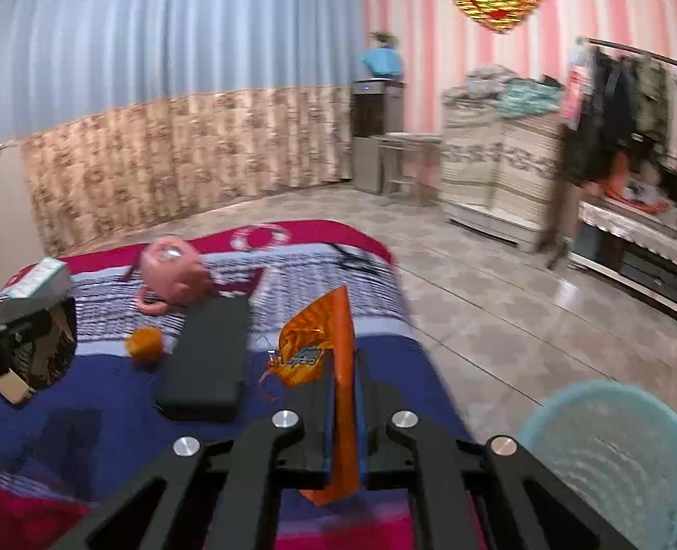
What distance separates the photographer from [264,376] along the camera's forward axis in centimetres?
26.8

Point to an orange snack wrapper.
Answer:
(326,343)

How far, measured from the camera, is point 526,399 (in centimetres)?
79.2

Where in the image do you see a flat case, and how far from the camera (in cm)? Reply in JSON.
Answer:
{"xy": [206, 364], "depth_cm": 26.2}

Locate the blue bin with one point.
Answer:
(617,473)

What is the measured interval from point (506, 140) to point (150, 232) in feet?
8.004

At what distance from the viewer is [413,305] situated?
4.131 feet

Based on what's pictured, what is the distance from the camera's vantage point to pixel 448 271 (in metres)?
1.500

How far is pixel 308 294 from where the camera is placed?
0.372 metres

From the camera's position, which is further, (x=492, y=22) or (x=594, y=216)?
(x=492, y=22)

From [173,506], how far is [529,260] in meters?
1.922

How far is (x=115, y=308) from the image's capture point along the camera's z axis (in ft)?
1.140

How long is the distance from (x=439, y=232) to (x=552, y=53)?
153.7cm

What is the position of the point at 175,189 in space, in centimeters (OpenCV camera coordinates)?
(-125.1, -65.2, 217.8)

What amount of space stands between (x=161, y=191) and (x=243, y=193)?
72.1 cm

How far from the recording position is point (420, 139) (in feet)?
6.932

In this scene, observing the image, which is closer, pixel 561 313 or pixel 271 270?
pixel 271 270

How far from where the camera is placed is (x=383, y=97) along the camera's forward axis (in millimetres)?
2369

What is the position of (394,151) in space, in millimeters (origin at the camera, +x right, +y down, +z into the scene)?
(466, -1036, 2534)

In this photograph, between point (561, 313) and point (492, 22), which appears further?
point (492, 22)
